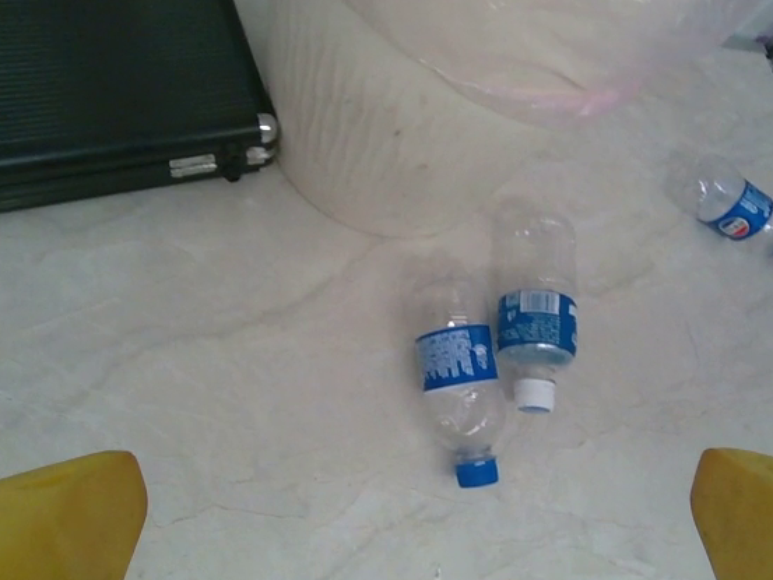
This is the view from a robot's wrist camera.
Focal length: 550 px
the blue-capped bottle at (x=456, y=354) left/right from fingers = Right 3.1 cm
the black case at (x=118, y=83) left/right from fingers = Left 20.7 cm
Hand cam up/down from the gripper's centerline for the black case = Up
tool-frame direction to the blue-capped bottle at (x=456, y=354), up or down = Down
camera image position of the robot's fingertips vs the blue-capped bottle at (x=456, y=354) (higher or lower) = Lower
